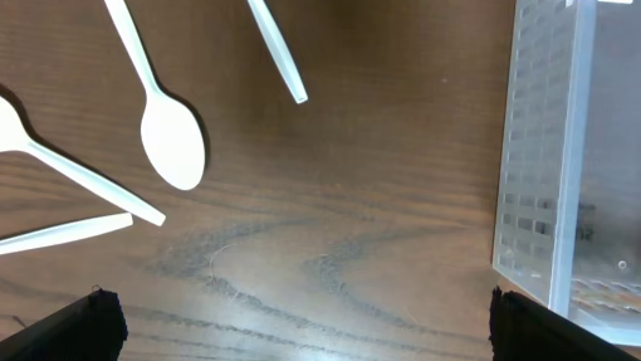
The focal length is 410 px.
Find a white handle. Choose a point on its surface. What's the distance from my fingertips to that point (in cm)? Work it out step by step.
Where the fingertips would meet: at (300, 314), depth ≈ 9.5 cm
White handle: at (86, 176), depth ≈ 27.3 cm
Ahead = object depth − fingertip depth = 27.3 − 9.5 = 17.8 cm
Right of the fingertips ≈ -14.6 cm
Down from the fingertips ≈ -2.9 cm
Total distance = √(ahead² + right² + down²) = √(17.8² + (-14.6)² + (-2.9)²) = 23.2 cm
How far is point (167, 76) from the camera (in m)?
0.275
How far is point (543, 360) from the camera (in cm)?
7.6
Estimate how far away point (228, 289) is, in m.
0.277
